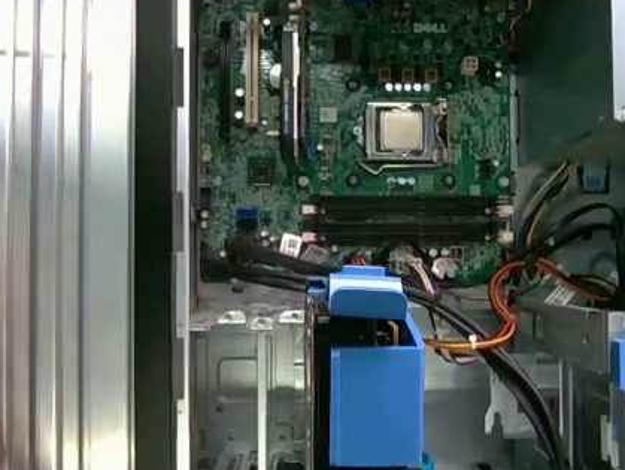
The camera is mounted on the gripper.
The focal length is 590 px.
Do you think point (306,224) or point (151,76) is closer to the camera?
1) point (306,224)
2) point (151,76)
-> 2)
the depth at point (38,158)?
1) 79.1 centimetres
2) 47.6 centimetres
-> 2)
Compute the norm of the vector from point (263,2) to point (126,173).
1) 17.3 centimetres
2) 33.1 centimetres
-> 1)
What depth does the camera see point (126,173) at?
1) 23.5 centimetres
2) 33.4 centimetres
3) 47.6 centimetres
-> 3)
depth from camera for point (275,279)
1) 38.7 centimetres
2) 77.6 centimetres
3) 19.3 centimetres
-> 1)
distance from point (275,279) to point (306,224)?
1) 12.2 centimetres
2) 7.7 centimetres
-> 2)
